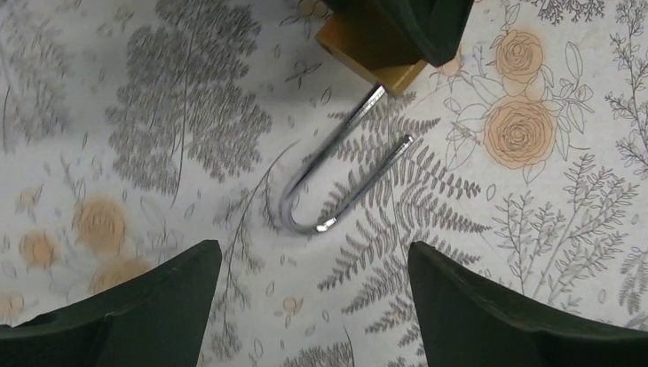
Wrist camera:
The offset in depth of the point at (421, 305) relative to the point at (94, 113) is -7.7 cm.
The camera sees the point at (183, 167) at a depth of 21.0 cm.
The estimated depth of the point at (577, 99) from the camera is 21.2 cm.
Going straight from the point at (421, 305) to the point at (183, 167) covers 14.6 cm.
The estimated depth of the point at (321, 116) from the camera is 21.0 cm.
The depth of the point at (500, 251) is 21.4 cm.
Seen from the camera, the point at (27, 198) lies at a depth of 20.9 cm.
